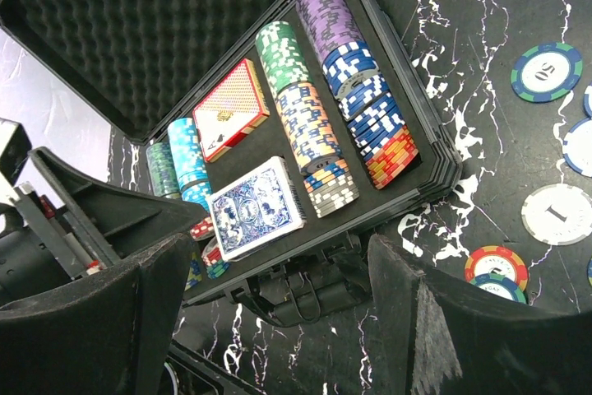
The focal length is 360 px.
- Figure out whether the white-grey poker chip near 560,210 lies left or right of the hand.
- Right
- 3 cm forward along the gripper axis — would that still leave it short of the white-grey poker chip near 560,210? True or false?
- True
